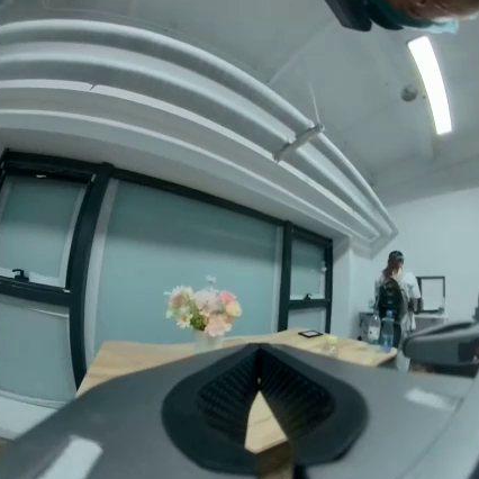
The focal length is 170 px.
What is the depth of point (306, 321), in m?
2.01
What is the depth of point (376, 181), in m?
2.77
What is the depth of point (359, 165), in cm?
252.9
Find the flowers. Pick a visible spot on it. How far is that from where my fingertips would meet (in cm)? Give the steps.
Where the fingertips would meet: pixel (267, 341), depth ≈ 11.0 cm
Flowers: pixel (202, 307), depth ≈ 36.0 cm
Ahead = object depth - fingertip depth = 36.0 - 11.0 = 25.0 cm
Right of the fingertips ≈ -12.5 cm
Down from the fingertips ≈ 4.5 cm
Total distance = √(ahead² + right² + down²) = √(25.0² + (-12.5)² + 4.5²) = 28.3 cm
